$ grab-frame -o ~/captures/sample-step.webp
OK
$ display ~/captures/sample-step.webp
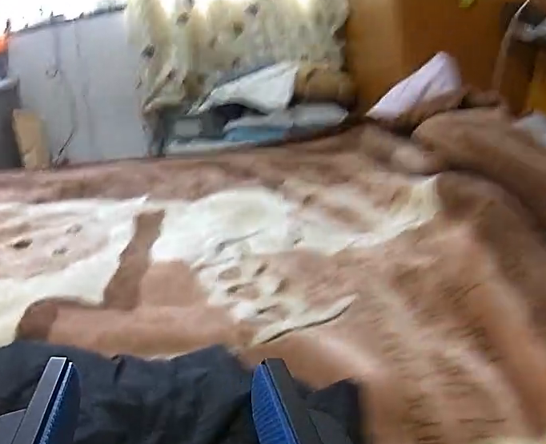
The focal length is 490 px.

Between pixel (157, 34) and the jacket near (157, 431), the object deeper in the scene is pixel (157, 34).
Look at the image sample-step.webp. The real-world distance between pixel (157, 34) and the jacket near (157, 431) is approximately 1.71 m.
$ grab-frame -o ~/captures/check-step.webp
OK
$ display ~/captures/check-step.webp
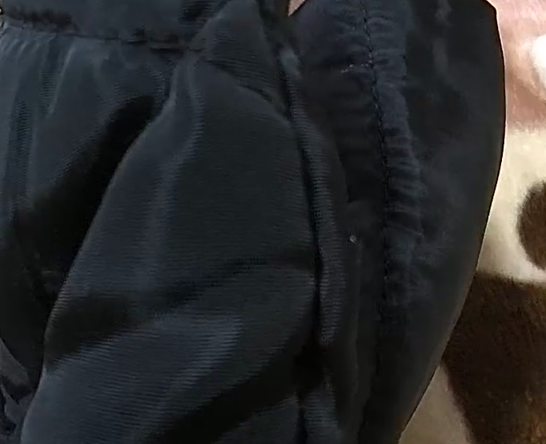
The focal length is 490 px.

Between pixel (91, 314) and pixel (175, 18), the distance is 0.04 m.
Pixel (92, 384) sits 0.06 m from the camera.
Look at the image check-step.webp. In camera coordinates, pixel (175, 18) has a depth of 0.07 m.
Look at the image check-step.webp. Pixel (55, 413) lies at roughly 0.06 m from the camera.
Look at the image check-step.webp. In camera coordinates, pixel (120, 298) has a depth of 0.06 m.
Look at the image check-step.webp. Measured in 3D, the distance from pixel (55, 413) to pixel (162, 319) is 0.02 m.
